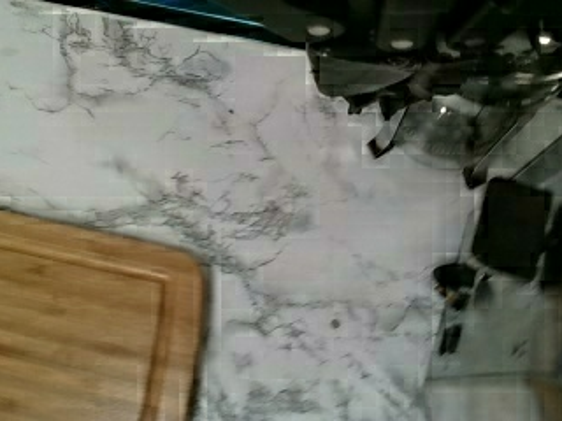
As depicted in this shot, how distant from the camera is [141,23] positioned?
1.421ft

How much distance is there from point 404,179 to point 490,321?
15.7 centimetres

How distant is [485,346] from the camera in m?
0.25

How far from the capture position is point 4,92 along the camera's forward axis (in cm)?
41.1

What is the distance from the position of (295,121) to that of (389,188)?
85mm

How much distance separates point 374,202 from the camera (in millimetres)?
385

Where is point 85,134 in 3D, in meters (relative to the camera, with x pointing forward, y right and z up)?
(0.400, -0.144, 0.056)

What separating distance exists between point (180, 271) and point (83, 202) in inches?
3.65

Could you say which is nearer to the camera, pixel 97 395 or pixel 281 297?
pixel 97 395

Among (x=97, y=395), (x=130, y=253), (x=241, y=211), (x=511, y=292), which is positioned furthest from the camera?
(x=241, y=211)

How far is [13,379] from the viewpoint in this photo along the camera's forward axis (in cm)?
32.6

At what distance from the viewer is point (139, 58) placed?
1.383ft

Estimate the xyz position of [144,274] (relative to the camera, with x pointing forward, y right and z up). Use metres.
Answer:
(0.348, -0.087, -0.041)

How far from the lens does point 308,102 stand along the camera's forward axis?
1.341 ft

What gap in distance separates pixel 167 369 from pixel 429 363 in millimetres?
155

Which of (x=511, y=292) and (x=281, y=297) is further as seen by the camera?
(x=281, y=297)

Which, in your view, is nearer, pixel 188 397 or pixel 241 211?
pixel 188 397

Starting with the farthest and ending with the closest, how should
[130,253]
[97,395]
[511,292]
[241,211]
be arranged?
[241,211] → [130,253] → [97,395] → [511,292]

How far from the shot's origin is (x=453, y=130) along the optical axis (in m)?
0.36

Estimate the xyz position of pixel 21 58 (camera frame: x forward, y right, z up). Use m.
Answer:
(0.421, -0.201, 0.118)

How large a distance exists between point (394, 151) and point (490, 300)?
0.16 metres

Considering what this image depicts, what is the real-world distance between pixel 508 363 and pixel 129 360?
21.6 cm

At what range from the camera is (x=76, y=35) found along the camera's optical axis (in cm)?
42.9
